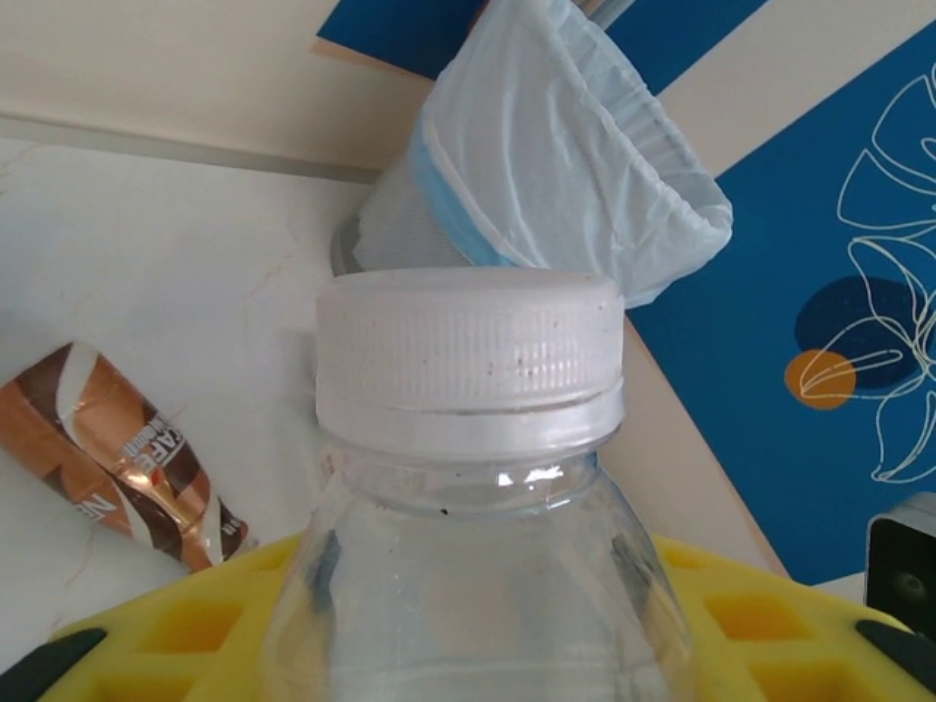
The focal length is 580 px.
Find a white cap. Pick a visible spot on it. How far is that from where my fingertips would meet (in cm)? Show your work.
Where the fingertips would meet: at (478, 564), depth ≈ 9.4 cm
White cap: at (449, 364), depth ≈ 7.2 cm
Ahead = object depth - fingertip depth = 7.2 - 9.4 = -2.2 cm
Right of the fingertips ≈ -0.4 cm
Down from the fingertips ≈ -3.3 cm
Distance = sqrt(ahead^2 + right^2 + down^2) = sqrt((-2.2)^2 + (-0.4)^2 + (-3.3)^2) = 4.0 cm
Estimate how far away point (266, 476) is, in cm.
38.6
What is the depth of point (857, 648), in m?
0.058
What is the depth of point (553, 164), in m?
0.389
